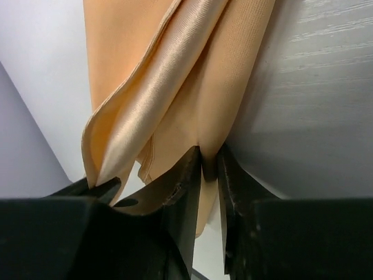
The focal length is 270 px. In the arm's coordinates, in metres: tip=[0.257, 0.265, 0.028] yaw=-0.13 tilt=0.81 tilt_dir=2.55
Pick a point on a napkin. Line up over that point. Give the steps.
Napkin: at (170, 45)
Where the gripper would land: (209, 151)
Offset right in the picture: about -0.007 m
Offset up in the picture: about 0.060 m
Picture right, in the arm's axes = (cos(yaw), sin(yaw)) = (cos(-0.13), sin(-0.13)) = (0.992, -0.130)
Picture up, in the arm's axes = (-sin(yaw), cos(yaw)) = (0.130, 0.992)
Move = offset right * picture right + offset up * picture up = -0.007 * (0.992, -0.130) + 0.060 * (0.130, 0.992) = (0.001, 0.060) m
Target = tip + move = (0.257, 0.265) + (0.001, 0.060) = (0.258, 0.325) m
Length of the move = sqrt(0.001^2 + 0.060^2) = 0.060 m
Lined up to begin with (within 0.02 m)? 0.060 >= 0.02, so no
